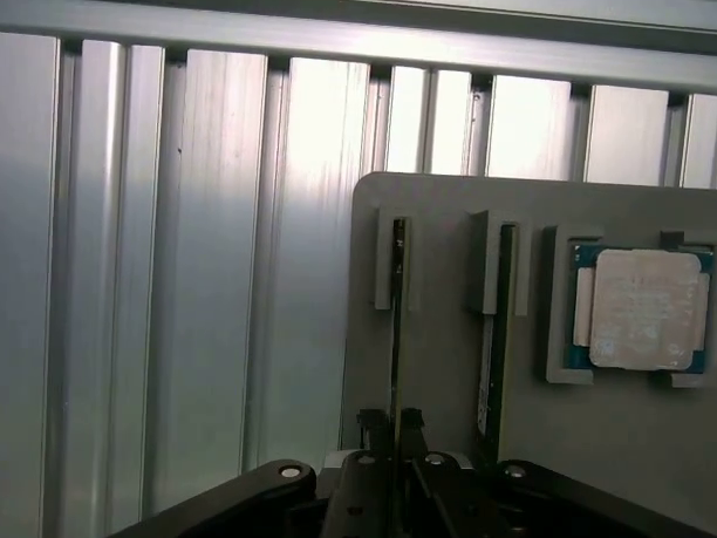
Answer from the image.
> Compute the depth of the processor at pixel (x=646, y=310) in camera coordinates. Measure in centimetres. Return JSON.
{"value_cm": 16.3}
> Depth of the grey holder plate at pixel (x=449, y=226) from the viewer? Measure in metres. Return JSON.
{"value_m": 0.175}
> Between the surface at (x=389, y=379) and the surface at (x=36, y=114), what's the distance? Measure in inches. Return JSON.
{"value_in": 6.7}
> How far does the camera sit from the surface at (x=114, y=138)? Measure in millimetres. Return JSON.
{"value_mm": 181}
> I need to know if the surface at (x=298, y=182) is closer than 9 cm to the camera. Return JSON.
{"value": false}
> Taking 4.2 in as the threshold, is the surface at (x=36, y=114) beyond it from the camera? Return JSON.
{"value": true}
